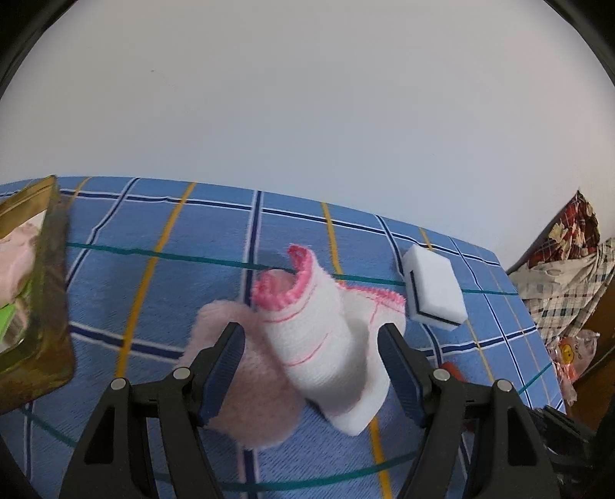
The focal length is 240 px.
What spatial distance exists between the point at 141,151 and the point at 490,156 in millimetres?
466

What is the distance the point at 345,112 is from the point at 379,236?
146mm

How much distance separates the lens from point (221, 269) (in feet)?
0.553

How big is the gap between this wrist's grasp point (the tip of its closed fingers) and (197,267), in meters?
0.095

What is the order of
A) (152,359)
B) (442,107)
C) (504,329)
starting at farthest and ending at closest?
(504,329) → (442,107) → (152,359)

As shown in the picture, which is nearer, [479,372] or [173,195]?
[479,372]

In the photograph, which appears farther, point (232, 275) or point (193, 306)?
point (232, 275)

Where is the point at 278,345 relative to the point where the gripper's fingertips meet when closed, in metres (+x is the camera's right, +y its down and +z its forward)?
(-0.013, 0.001, -0.032)

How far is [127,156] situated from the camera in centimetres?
20.1

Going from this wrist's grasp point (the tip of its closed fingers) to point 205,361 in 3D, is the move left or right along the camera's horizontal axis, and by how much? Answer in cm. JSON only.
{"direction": "left", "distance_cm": 3.8}

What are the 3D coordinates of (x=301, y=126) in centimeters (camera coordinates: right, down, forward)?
(-0.7, -14.4, 21.7)

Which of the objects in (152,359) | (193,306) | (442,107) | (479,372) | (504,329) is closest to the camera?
(152,359)

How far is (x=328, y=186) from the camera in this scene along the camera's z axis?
275 millimetres

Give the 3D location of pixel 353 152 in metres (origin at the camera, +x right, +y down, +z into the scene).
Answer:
(0.050, -0.126, 0.244)

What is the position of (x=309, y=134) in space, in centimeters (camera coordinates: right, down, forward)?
(0.1, -13.8, 22.5)

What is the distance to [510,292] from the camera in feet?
0.997

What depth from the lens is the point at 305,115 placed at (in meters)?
0.209

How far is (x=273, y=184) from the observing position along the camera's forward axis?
0.869ft

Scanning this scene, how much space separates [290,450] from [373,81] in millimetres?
309

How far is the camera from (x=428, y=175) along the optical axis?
27.1cm

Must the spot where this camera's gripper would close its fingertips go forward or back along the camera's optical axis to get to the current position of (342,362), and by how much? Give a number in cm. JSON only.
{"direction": "back", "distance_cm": 2.2}

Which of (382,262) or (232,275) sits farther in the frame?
(382,262)

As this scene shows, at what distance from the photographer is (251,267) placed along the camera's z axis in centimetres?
17.9

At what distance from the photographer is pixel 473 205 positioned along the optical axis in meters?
0.313

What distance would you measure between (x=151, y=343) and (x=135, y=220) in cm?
12.5

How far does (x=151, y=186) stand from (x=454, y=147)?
0.372 meters

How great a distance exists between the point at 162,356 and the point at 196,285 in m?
0.057
